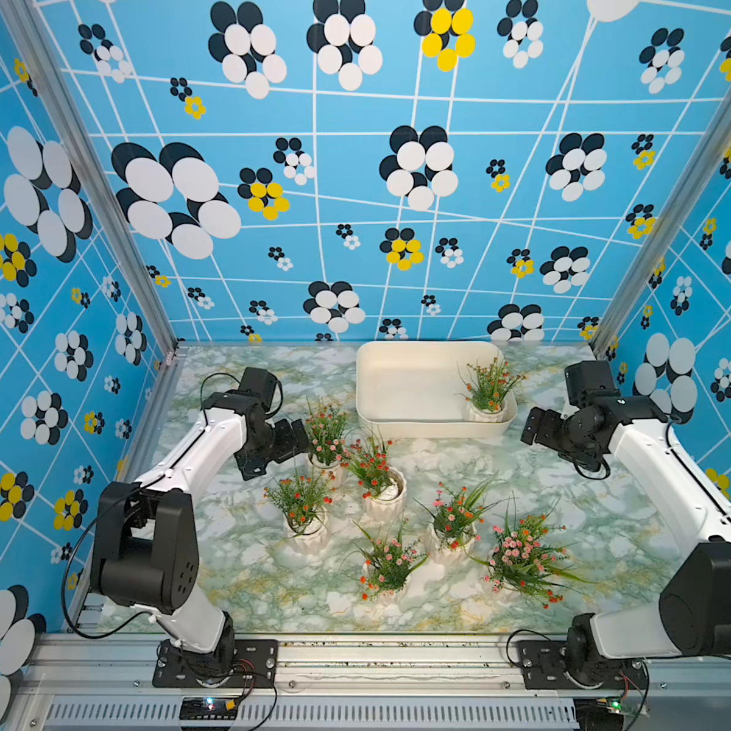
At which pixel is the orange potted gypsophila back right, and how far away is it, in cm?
(490, 384), 99.7 cm
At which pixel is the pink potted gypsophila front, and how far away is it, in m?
(389, 561), 0.736 m
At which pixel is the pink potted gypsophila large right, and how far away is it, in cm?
(525, 558), 71.6 cm
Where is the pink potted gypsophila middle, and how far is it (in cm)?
(452, 533), 78.5 cm
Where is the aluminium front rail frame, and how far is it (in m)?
(325, 682), 0.745 m
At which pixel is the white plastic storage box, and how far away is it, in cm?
(408, 391), 111.8 cm
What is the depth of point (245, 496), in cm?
95.3
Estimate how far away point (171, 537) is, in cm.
45.6
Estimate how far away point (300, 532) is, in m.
0.806
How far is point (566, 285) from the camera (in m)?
1.123
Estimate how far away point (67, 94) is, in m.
0.790
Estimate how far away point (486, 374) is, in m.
1.002
